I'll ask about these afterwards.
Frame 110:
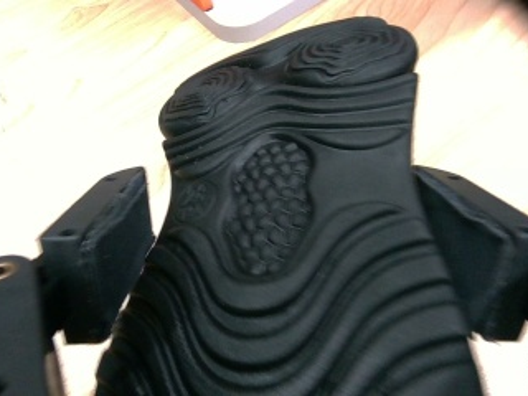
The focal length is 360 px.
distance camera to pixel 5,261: 7 centimetres
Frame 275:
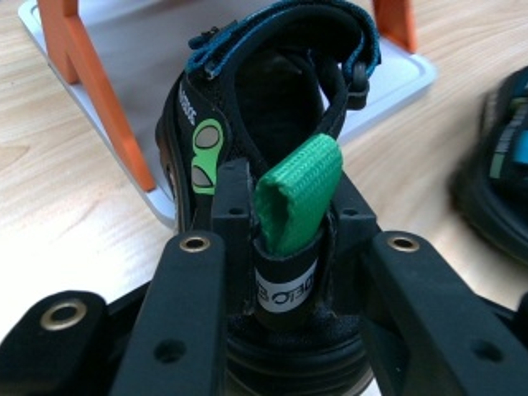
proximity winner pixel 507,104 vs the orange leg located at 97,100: the orange leg located at 97,100
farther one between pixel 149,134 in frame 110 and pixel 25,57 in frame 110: pixel 25,57 in frame 110
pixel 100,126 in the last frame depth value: 22 centimetres
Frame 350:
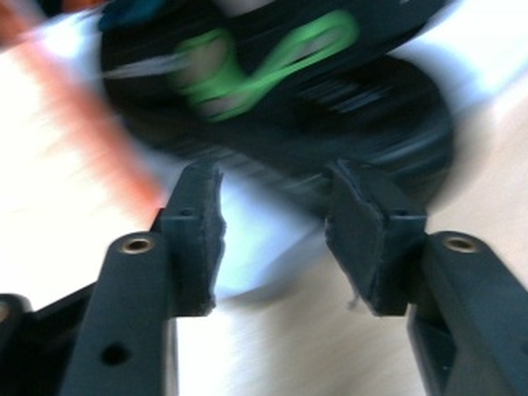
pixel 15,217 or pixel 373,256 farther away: pixel 15,217
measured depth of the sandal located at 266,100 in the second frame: 16 centimetres
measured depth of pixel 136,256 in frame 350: 7 centimetres
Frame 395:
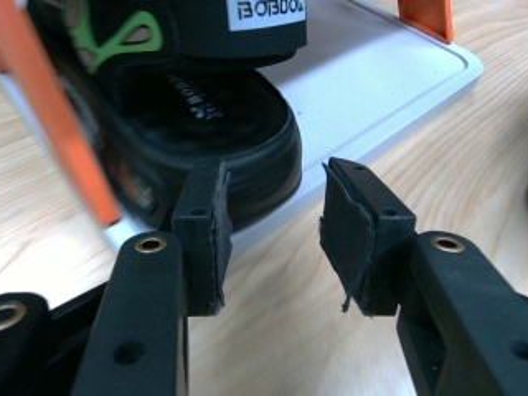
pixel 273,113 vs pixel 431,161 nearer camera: pixel 273,113
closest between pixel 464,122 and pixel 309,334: pixel 309,334
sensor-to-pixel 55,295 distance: 12 centimetres
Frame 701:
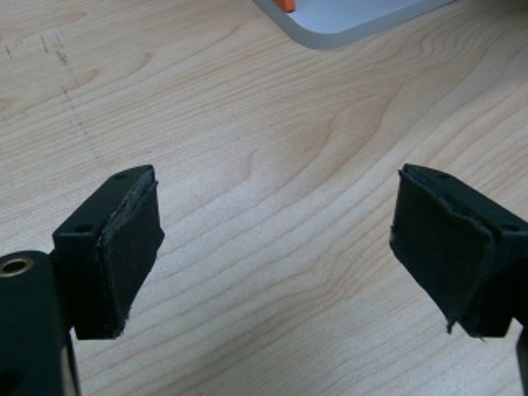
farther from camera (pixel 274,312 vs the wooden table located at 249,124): the wooden table located at 249,124
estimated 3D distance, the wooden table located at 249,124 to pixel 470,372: 15 centimetres
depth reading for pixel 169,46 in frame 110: 23 centimetres
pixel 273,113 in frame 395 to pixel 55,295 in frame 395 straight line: 10 centimetres
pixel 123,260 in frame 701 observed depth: 8 centimetres
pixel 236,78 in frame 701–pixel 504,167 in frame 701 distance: 16 centimetres
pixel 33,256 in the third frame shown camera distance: 16 centimetres
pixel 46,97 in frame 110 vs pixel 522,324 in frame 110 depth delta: 14 centimetres
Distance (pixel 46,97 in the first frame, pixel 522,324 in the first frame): 26 centimetres
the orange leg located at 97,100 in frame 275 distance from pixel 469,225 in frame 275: 22 centimetres
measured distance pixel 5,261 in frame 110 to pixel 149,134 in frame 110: 14 centimetres
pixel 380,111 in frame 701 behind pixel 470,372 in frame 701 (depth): 7 centimetres
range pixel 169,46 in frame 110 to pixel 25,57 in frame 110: 10 centimetres
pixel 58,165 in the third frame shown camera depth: 19 centimetres
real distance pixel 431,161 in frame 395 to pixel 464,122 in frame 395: 5 centimetres
